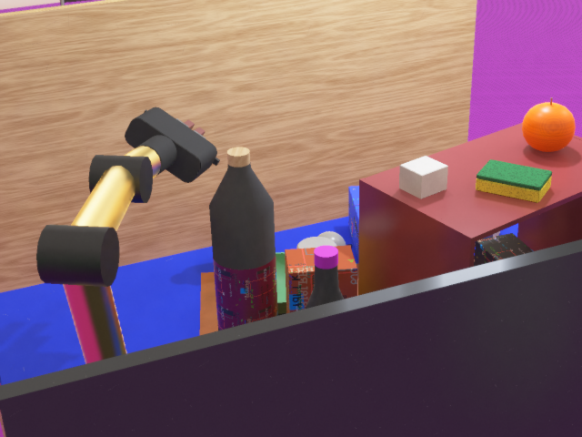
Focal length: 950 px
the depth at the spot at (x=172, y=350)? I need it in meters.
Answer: about 0.83 m
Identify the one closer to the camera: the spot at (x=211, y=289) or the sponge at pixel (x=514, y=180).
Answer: the sponge at pixel (x=514, y=180)
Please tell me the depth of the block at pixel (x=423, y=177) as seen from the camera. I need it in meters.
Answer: about 1.25 m
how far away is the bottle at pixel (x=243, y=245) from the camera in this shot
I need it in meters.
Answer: about 1.28 m
